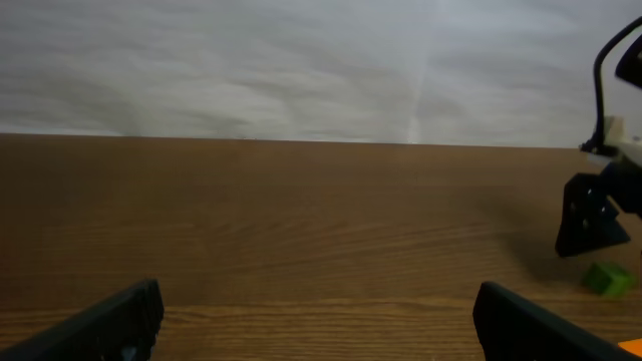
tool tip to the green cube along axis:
8.0 inches
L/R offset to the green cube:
right 11.6 inches
